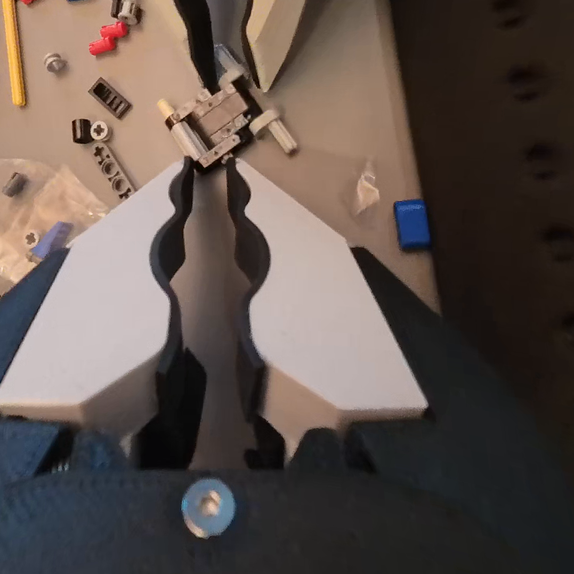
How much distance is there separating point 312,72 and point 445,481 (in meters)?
0.128

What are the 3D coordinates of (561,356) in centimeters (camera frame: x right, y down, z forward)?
(6.5, 1.5, 12.6)

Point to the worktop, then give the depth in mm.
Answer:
(55, 135), 153 mm

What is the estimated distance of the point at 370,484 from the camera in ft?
0.193

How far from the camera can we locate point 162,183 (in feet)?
0.360

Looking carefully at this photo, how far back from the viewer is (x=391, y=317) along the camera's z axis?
0.085m

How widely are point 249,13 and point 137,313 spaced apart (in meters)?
0.094

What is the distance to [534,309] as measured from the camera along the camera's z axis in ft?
0.412

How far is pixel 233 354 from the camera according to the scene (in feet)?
0.502

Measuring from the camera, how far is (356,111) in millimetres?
144

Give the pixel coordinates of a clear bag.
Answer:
(16,209)

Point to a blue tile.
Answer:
[410,223]

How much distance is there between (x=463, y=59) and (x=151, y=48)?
109 mm

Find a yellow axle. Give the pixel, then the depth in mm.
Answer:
(11,29), 147 mm

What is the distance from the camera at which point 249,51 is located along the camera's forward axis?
0.403ft

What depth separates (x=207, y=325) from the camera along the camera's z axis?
15.3 centimetres

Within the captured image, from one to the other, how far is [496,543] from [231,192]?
0.307 ft

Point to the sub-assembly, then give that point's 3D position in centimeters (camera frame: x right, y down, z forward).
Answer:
[218,123], at (-2.5, -5.8, 14.2)

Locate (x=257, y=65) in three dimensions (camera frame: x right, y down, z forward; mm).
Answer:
(-10, -71, 127)
